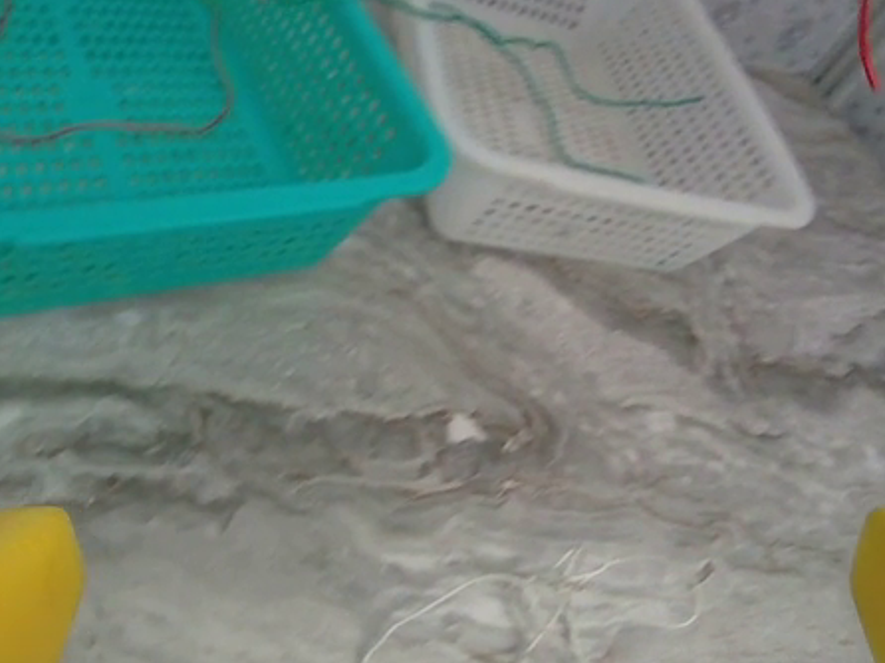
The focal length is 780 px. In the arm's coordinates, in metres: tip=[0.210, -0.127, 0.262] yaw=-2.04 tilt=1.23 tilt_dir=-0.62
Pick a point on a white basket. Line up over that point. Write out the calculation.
White basket: at (604, 235)
Spot straight below the gripper: below the image
Offset right in the image ≈ 0.178 m
Offset up in the image ≈ 0.309 m
Image right, in the arm's axes = (cos(yaw), sin(yaw)) = (cos(-2.04), sin(-2.04)) = (-0.452, -0.892)
Image up, in the arm's axes = (-sin(yaw), cos(yaw)) = (0.892, -0.452)
Move = offset right · image right + offset up · image up = 0.178 · (-0.452, -0.892) + 0.309 · (0.892, -0.452) = (0.195, -0.298) m
Target = tip + move = (0.210, -0.127) + (0.195, -0.298) = (0.405, -0.425) m
Length of the move = √(0.195² + (-0.298)²) = 0.356 m
Already lined up (within 0.02 m)? 0.356 ≥ 0.02, so no
